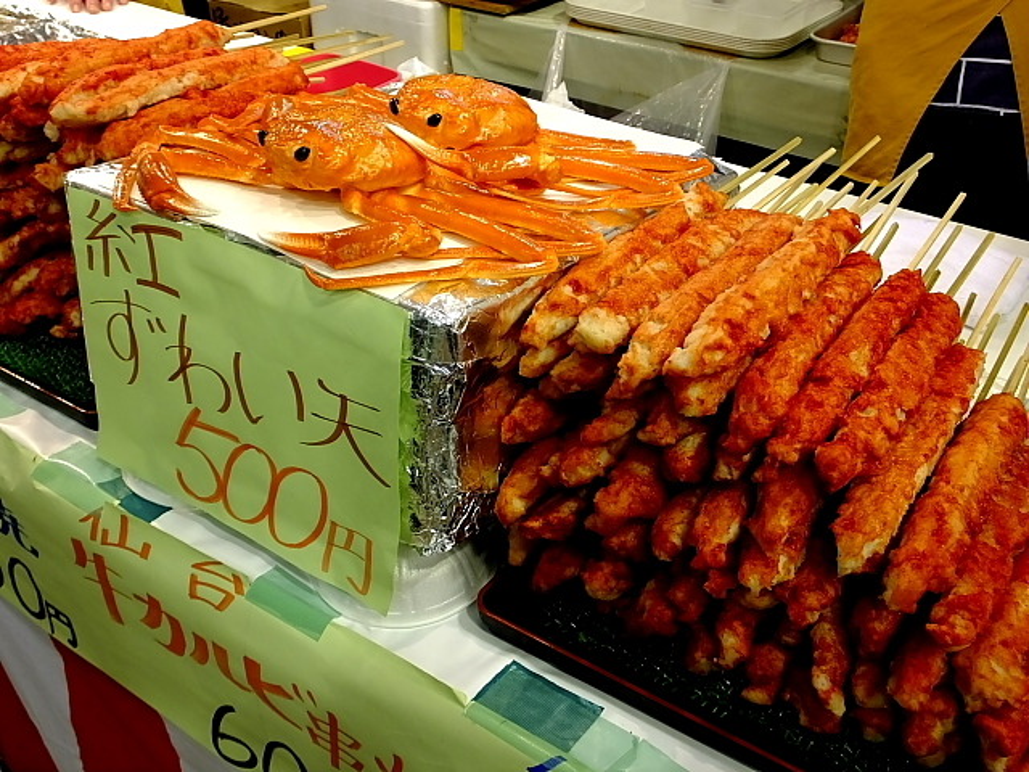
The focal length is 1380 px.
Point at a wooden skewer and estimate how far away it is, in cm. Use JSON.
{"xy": [351, 58], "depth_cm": 131.7}
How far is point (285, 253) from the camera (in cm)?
86.5
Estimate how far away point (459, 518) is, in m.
0.886
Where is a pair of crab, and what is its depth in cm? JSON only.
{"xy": [418, 176], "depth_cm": 92.2}
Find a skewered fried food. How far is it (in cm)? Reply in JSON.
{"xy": [906, 464], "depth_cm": 78.3}
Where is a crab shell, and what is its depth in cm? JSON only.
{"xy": [463, 111], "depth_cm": 94.1}
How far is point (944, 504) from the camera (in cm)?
77.6
